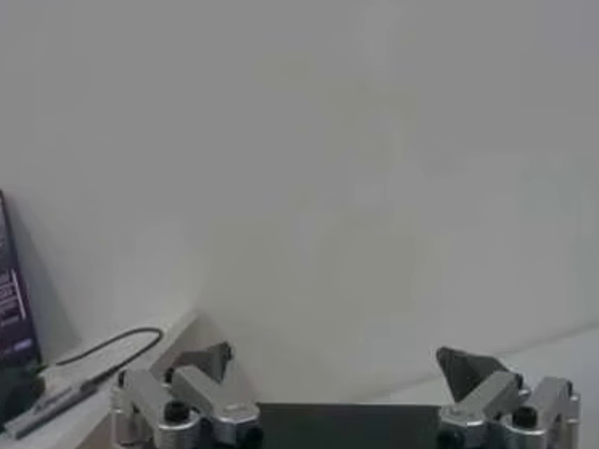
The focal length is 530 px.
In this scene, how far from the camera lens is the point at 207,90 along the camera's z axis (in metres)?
0.69

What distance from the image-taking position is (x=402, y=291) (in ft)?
2.25

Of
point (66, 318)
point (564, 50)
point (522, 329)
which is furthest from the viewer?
point (66, 318)

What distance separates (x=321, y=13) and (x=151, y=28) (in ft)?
0.74

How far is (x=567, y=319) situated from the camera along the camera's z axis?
0.65 meters

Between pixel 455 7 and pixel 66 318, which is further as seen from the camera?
pixel 66 318

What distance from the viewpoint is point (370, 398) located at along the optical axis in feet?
2.32

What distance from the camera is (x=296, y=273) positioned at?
2.322 ft

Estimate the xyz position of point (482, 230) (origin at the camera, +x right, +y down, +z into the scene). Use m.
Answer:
(0.230, 0.007, 0.654)

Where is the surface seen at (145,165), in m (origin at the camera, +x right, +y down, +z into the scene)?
(-0.209, -0.080, 0.725)

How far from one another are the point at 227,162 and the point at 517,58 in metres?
0.38

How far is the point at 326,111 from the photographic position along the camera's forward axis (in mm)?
668

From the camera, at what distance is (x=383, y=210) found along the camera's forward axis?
0.67 m

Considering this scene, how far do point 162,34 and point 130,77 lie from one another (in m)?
0.07

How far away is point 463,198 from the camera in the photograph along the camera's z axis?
0.65m

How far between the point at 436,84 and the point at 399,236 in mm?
194

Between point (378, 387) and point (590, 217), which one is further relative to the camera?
point (378, 387)

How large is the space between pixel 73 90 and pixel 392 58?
432mm

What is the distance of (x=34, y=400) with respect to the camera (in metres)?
0.54

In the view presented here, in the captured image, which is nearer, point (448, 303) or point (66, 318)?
point (448, 303)

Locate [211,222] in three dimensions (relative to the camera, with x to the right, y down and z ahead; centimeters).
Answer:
(-11.9, -0.3, 72.0)

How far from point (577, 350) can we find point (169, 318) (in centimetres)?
51.1

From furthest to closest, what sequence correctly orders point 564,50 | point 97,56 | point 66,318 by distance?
point 66,318, point 97,56, point 564,50
